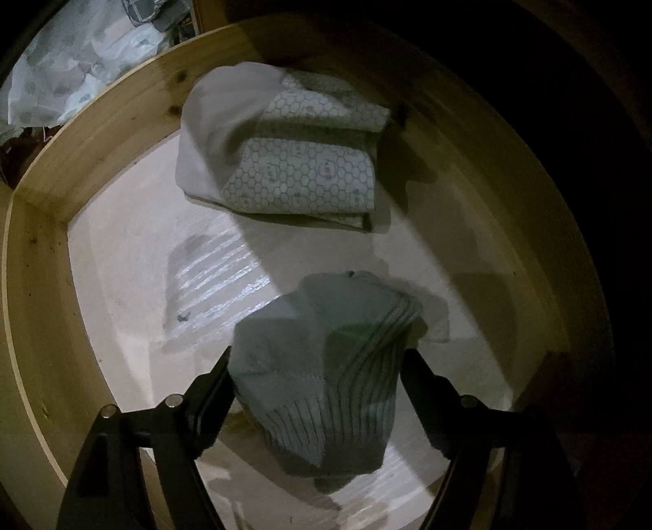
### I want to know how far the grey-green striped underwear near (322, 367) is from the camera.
As far as I can tell, the grey-green striped underwear near (322, 367) is 0.089 meters from the camera.

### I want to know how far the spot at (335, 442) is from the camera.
As far as I can tell, the spot at (335, 442) is 0.085 meters from the camera.

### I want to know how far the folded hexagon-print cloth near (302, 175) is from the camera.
As far as I can tell, the folded hexagon-print cloth near (302, 175) is 0.106 meters from the camera.

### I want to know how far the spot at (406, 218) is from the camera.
As far as I can tell, the spot at (406, 218) is 0.138 meters from the camera.

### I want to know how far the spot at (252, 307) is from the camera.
As far as I can tell, the spot at (252, 307) is 0.123 meters from the camera.

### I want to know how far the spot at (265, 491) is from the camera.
As far as I can tell, the spot at (265, 491) is 0.103 meters from the camera.

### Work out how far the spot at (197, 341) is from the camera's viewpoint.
The distance between the lens and the spot at (197, 341) is 0.118 meters.

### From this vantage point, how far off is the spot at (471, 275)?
In this image, the depth of the spot at (471, 275) is roughly 0.135 meters.

